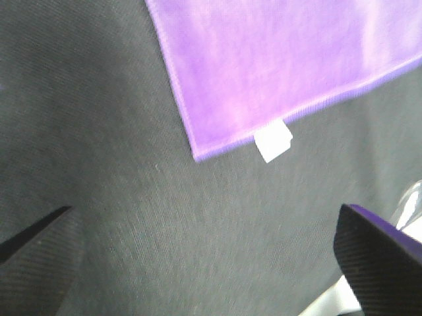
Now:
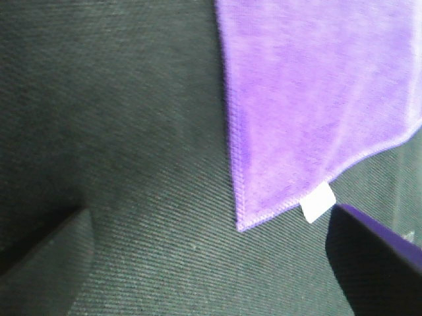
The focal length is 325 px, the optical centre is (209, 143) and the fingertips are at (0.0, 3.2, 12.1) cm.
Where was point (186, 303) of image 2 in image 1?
[157, 211]
